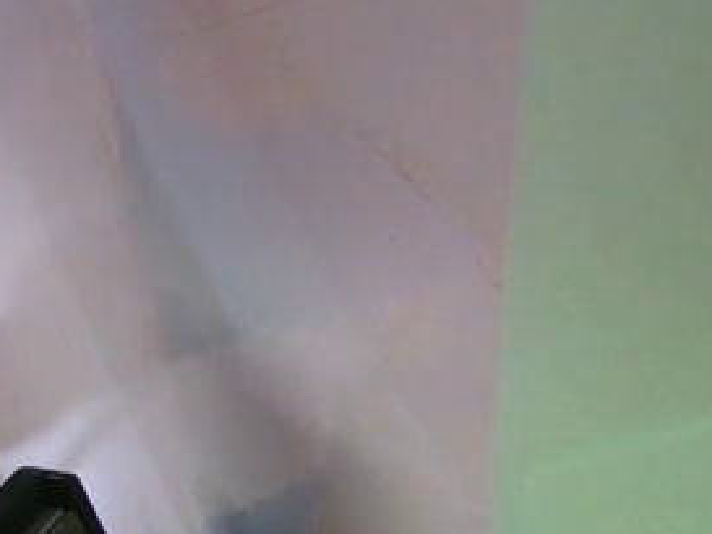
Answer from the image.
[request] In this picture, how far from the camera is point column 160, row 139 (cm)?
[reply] Around 17 centimeters.
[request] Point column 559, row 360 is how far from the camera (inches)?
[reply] Around 3 inches.
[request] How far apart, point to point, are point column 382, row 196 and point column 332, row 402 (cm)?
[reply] They're about 4 centimeters apart.
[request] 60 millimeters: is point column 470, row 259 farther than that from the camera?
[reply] Yes.
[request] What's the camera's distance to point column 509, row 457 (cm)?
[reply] 9 centimeters.
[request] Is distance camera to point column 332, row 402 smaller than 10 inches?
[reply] Yes.
